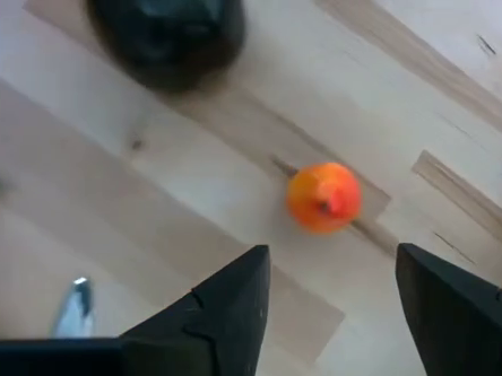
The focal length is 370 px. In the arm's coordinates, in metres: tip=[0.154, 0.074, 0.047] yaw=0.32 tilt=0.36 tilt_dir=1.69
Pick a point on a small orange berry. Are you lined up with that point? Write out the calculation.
Small orange berry: pixel (322, 197)
Where the gripper would land: (319, 238)
Error right in the picture ≈ -0.001 m
Error up in the picture ≈ 0.019 m
Picture right, in the arm's axes = (cos(yaw), sin(yaw)) = (cos(0.32), sin(0.32)) = (0.949, 0.315)
Picture up, in the arm's axes = (-sin(yaw), cos(yaw)) = (-0.315, 0.949)
Move = error right · picture right + error up · picture up = -0.001 · (0.949, 0.315) + 0.019 · (-0.315, 0.949) = (-0.007, 0.018) m
Goal = tip + move = (0.154, 0.074) + (-0.007, 0.018) = (0.147, 0.092) m
Distance to move = √((-0.007)² + 0.018²) = 0.019 m
Lined up (within 0.02 m)? 0.019 < 0.02, so yes
